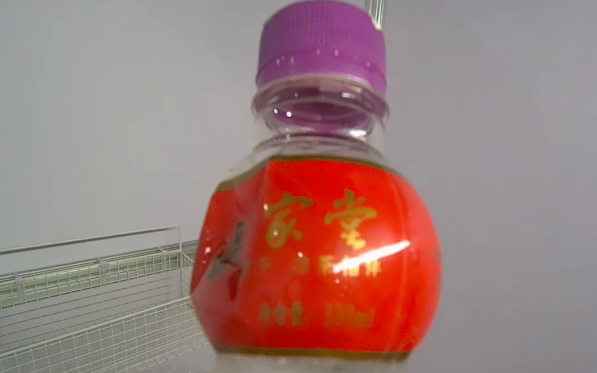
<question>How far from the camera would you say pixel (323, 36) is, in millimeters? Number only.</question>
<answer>89</answer>
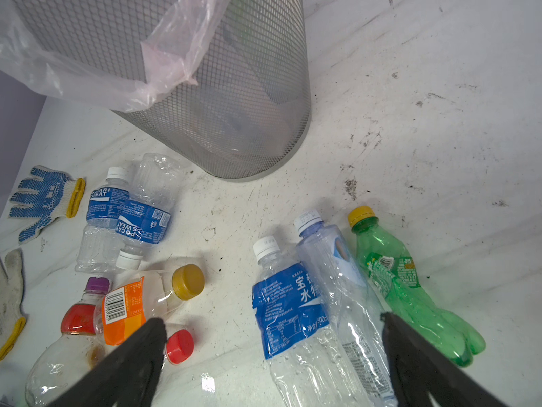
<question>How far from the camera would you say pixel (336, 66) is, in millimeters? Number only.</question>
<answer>359</answer>
